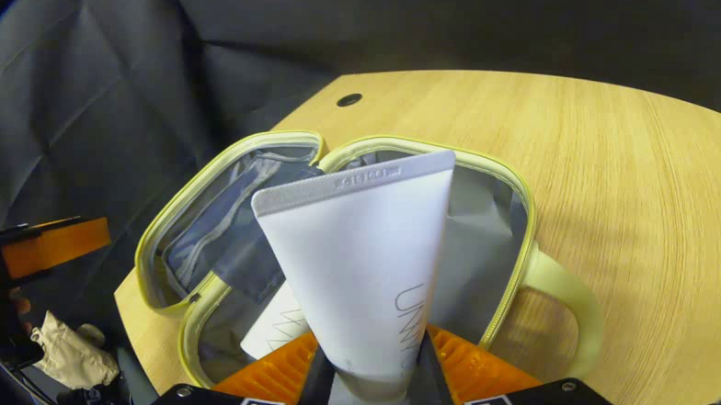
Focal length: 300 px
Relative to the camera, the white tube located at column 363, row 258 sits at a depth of 3.1 inches.
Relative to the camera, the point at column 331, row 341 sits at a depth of 4.0 inches.
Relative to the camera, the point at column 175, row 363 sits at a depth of 10.5 inches.
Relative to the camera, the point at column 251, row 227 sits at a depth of 10.5 inches.
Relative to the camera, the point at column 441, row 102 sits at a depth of 16.9 inches.
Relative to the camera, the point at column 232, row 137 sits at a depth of 33.9 inches.
